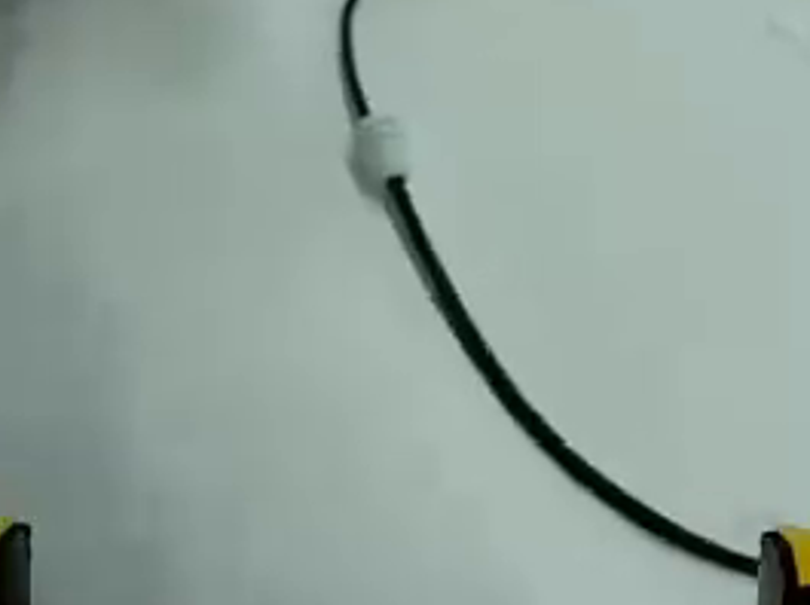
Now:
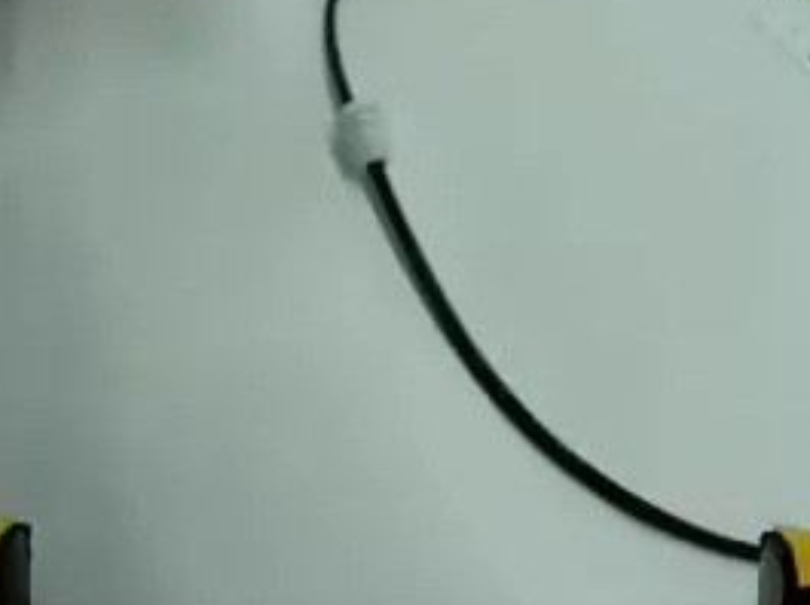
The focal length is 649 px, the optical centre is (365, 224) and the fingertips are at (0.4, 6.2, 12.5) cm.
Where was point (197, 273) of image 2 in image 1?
[213, 287]
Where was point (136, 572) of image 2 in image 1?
[149, 581]
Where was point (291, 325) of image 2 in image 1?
[311, 339]
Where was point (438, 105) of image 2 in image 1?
[457, 114]
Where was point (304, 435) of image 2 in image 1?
[324, 449]
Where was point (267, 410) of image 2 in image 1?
[286, 424]
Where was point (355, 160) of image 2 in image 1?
[374, 175]
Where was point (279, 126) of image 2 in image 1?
[295, 141]
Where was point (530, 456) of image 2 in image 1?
[551, 473]
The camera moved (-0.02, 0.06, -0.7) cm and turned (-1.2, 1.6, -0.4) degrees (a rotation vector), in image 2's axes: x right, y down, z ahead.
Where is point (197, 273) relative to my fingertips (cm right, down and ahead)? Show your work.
Match in image 1: (213, 287)
Lens distortion: small
Corrected for the turn = (213, 287) rotated by (1.2, -1.6, 0.4) degrees = (194, 273)
Shift in x = 194 - 197 = -3 px, too small to triangulate
Estimated depth: about 24.5 cm
Right of the camera: about -6.5 cm
Down from the camera: about 1.9 cm
From the fingertips = (right, down, depth) - fingertips = (-6.5, 1.9, 24.5) - (0.4, 6.2, 12.5) = (-6.9, -4.3, 12.0) cm
Between the fingers? no
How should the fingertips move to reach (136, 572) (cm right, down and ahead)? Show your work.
Match in image 1: (149, 581)
Lens distortion: too large to triangulate
Estimated depth: about 17.4 cm
Right of the camera: about -7.3 cm
Down from the camera: about 11.0 cm
From the fingertips = (right, down, depth) - fingertips = (-7.3, 11.0, 17.4) - (0.4, 6.2, 12.5) = (-7.7, 4.8, 4.9) cm
Between the fingers? no
